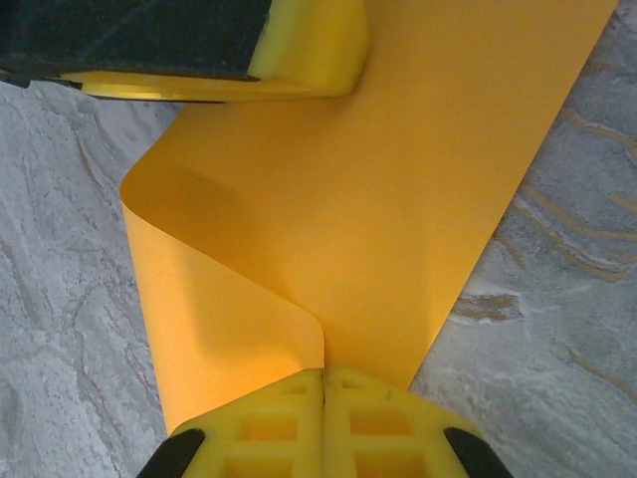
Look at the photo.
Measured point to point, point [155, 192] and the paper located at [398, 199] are 7.7 centimeters apart.
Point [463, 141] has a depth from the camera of 8.7 centimeters.
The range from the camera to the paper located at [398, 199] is 9.1 centimeters.
